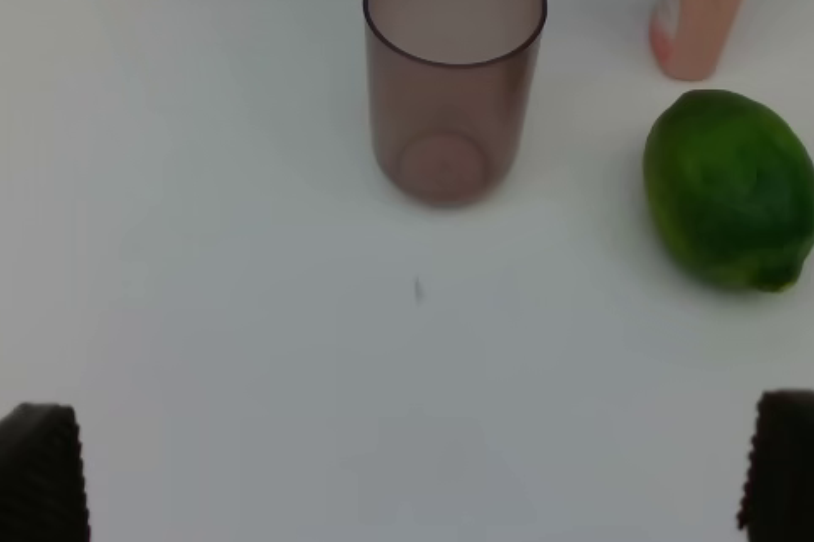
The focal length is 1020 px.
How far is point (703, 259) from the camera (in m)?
0.413
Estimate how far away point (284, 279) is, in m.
0.441
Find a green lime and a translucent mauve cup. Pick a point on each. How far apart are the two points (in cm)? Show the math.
Green lime: pixel (733, 186), depth ≈ 40.4 cm
Translucent mauve cup: pixel (455, 12), depth ≈ 43.6 cm
Difference across the image ≈ 12.9 cm
Depth difference = 43.6 − 40.4 = 3.2 cm
Distance = √(difference across the image² + depth difference²) = √(12.9² + 3.2²) = 13.3 cm
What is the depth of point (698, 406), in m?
0.403
